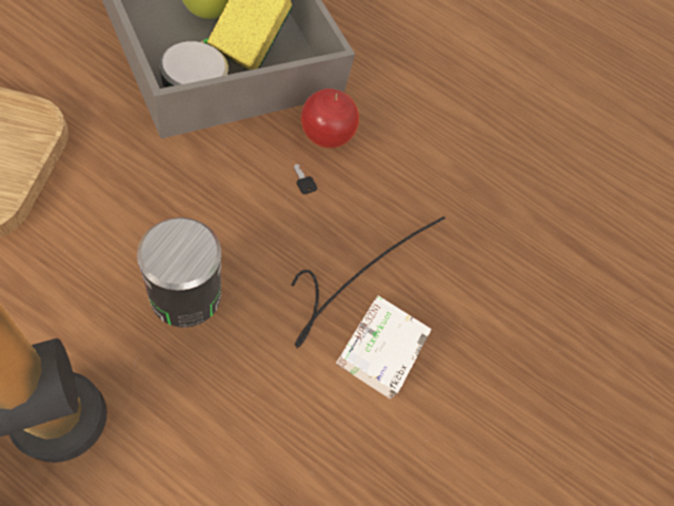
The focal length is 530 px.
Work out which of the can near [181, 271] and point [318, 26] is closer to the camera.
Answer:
The can near [181, 271].
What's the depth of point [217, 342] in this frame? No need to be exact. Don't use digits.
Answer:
Fifty-six centimetres.
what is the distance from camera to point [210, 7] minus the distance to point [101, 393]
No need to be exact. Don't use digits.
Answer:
Twenty-one centimetres.
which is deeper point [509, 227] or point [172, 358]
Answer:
Point [509, 227].
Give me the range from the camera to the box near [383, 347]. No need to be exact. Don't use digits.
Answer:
Fifty-seven centimetres.
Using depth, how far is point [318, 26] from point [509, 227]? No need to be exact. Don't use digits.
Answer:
Thirty-eight centimetres.
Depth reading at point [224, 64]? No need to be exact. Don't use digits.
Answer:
Sixty-nine centimetres.
